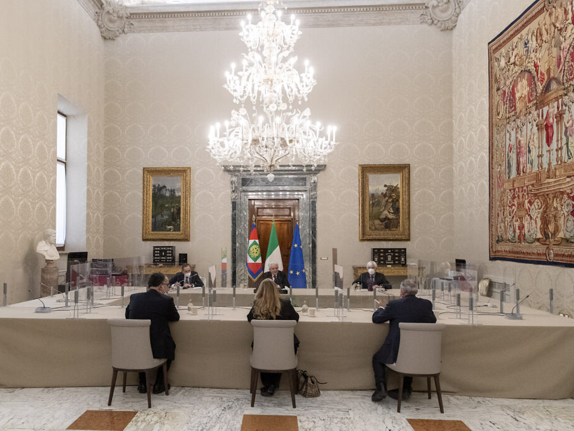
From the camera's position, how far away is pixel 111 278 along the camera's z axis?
696 cm

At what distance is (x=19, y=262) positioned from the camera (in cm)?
775

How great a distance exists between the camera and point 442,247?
1075 centimetres

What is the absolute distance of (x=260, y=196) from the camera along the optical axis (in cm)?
1106

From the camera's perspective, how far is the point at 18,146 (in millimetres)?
7680

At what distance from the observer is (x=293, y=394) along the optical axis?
175 inches

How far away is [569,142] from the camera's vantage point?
6046 mm

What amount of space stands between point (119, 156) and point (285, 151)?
596 centimetres

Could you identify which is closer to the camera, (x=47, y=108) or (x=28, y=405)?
(x=28, y=405)

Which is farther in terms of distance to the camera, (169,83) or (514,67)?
(169,83)

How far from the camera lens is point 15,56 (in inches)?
300

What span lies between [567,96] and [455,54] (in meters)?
4.95

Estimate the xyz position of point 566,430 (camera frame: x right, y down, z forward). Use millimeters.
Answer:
(2547, 1952, 4042)

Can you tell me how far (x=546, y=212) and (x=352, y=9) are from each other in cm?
694

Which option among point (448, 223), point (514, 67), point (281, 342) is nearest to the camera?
point (281, 342)

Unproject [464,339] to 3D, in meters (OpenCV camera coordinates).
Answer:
(1.93, 1.35, 4.81)

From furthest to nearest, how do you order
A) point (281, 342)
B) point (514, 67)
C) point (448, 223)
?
point (448, 223) > point (514, 67) > point (281, 342)

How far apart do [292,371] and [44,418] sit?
2430 millimetres

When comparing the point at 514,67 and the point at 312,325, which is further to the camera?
the point at 514,67

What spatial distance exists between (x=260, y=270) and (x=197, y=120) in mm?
4098

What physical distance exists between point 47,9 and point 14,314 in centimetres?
643

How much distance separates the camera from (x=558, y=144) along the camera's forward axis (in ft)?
20.7

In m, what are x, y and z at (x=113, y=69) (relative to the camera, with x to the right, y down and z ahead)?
(-4.46, -3.76, 11.18)
